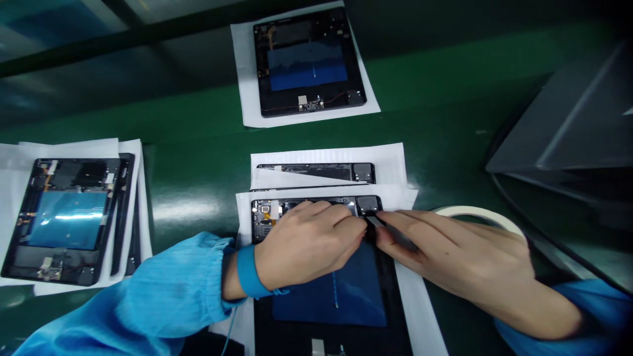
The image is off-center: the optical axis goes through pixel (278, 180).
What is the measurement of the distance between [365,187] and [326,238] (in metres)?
0.107

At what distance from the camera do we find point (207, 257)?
16.5 cm

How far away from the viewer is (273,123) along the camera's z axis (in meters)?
0.245

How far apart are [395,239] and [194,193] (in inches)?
10.37

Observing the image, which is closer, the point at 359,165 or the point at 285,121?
the point at 359,165

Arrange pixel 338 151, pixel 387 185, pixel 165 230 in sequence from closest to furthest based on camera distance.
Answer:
pixel 387 185, pixel 338 151, pixel 165 230

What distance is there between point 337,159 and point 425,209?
138 millimetres

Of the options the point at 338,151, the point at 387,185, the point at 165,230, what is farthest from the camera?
the point at 165,230

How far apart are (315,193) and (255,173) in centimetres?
9.1

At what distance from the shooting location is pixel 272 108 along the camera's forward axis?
25.4 centimetres

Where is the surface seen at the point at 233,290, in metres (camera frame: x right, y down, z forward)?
(-0.042, 0.136, 0.149)

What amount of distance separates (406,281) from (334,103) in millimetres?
306

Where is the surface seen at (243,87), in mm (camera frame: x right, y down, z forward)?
(-58, -207, 268)

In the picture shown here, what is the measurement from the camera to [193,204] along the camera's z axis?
0.789 ft

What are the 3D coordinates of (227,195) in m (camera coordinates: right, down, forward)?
(-0.074, 0.029, 0.235)

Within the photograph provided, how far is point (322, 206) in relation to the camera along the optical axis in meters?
0.171

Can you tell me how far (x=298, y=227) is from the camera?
0.482 ft

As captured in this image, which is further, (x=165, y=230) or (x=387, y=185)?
(x=165, y=230)

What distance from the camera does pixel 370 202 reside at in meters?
0.190

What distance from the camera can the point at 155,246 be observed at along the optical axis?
24.3 centimetres

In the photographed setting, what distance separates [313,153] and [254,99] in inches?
6.13

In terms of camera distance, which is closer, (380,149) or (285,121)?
(380,149)

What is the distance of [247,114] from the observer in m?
0.257
